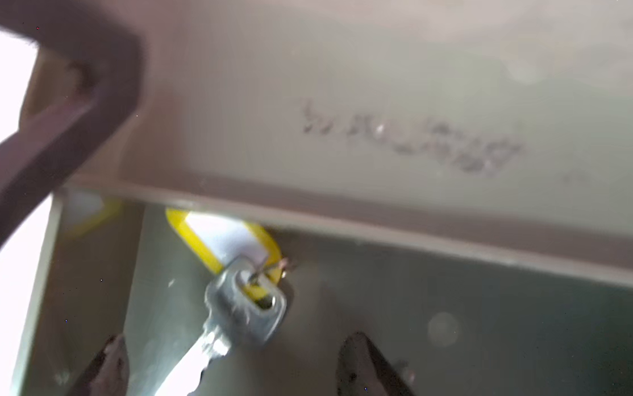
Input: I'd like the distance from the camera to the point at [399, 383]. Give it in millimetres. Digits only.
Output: 87
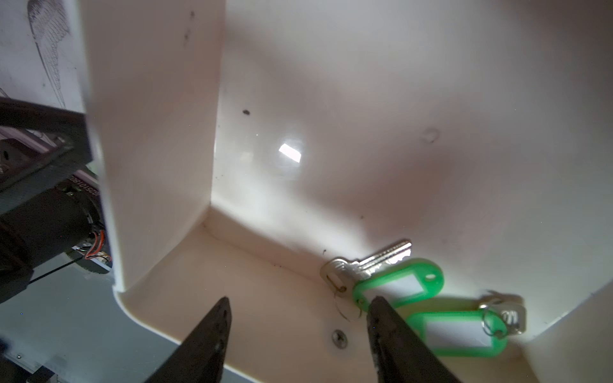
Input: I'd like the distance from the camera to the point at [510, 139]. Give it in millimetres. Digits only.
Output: 86
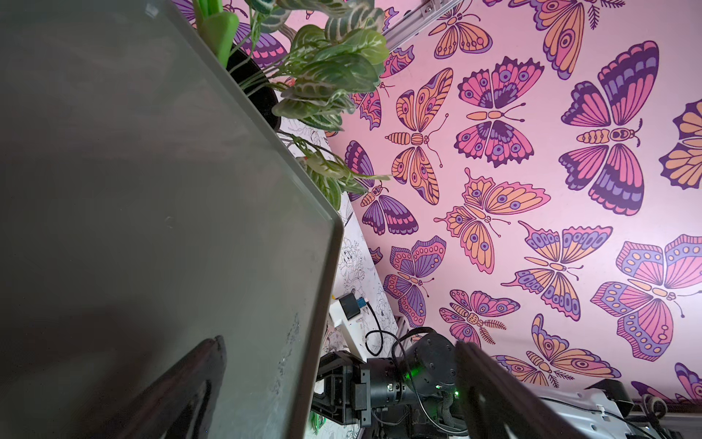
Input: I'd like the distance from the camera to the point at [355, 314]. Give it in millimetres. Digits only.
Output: 557
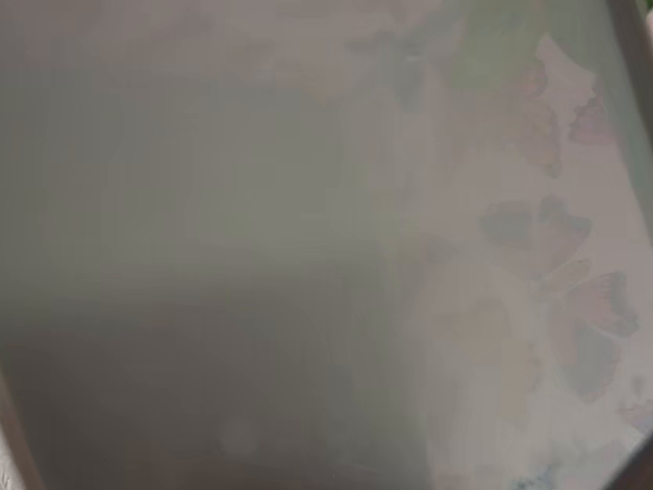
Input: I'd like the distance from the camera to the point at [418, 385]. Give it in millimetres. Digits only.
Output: 100
